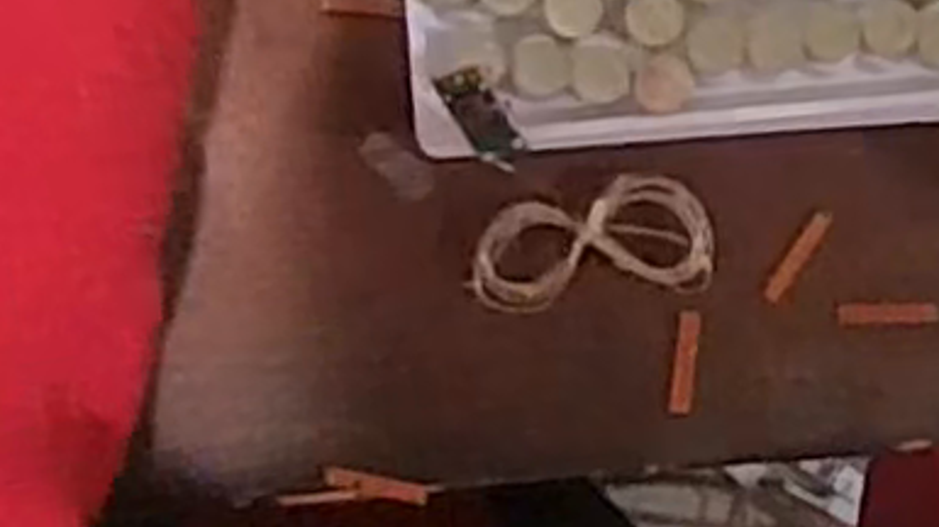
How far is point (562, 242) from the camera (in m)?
0.33
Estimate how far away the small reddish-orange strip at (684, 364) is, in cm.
33.9
